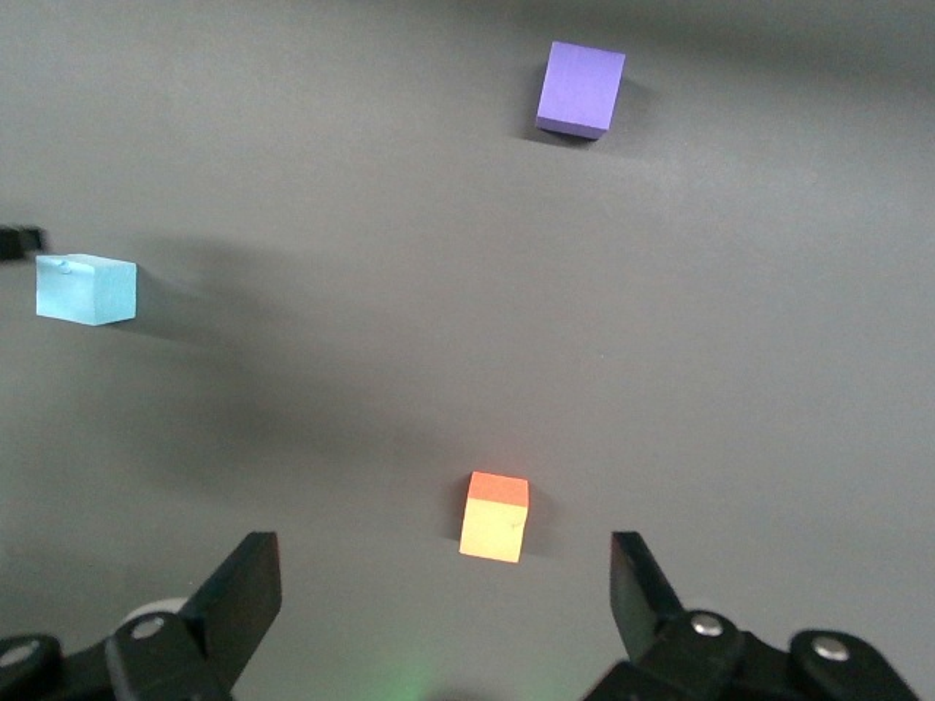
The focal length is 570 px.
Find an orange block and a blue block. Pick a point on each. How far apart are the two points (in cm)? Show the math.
Orange block: at (494, 514), depth: about 55.7 cm
Blue block: at (85, 288), depth: about 54.5 cm
Offset across the image: about 45.6 cm
Depth offset = 55.7 - 54.5 = 1.2 cm
Total distance = sqrt(offset across the image^2 + depth offset^2) = sqrt(45.6^2 + 1.2^2) = 45.6 cm
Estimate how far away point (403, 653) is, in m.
0.67
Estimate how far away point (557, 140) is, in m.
0.53
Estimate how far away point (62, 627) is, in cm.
70.2
